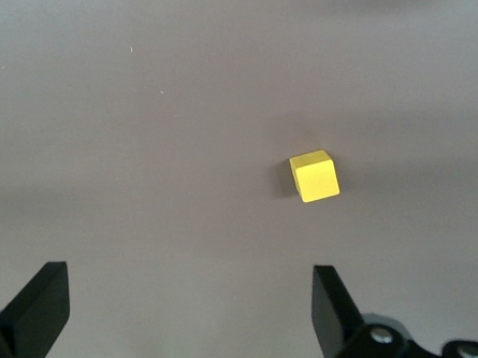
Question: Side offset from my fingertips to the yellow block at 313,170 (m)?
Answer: right: 0.13

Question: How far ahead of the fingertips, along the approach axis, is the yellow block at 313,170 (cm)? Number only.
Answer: 36

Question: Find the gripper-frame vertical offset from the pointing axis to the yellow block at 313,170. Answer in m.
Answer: down: 0.04

